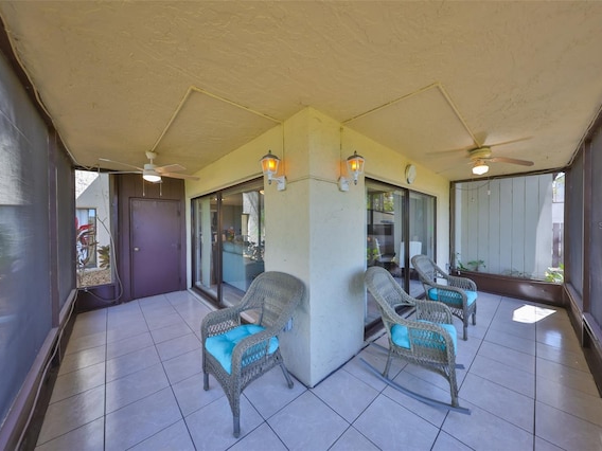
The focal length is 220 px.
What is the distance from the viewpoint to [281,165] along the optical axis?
6.97 feet

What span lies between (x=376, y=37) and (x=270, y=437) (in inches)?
97.8

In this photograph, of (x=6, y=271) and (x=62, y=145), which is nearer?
(x=6, y=271)

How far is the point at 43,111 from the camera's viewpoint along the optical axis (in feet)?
6.03

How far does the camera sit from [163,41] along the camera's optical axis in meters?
1.18

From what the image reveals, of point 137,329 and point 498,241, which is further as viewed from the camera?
point 498,241

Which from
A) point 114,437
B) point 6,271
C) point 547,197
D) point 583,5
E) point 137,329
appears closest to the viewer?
point 583,5

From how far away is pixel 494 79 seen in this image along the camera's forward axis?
1505 mm

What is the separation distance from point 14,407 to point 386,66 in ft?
9.54

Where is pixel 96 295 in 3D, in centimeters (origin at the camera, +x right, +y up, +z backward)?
(-336, -116, -361)

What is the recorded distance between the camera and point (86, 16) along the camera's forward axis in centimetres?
103

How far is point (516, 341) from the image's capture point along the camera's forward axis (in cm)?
261

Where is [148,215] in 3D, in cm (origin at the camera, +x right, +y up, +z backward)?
(-286, 19, -413)

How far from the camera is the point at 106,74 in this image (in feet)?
4.64

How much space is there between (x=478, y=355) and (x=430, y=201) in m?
2.63

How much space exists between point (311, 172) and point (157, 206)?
3.67 m

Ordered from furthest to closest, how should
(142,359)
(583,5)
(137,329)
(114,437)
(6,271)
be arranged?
(137,329) → (142,359) → (114,437) → (6,271) → (583,5)

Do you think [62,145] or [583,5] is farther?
[62,145]

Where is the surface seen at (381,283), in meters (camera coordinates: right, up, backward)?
(0.82, -0.59, -2.28)

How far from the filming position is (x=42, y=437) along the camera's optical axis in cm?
145

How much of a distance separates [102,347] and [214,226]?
2.07m

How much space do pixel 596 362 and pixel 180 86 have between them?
408 cm

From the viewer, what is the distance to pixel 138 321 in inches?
125
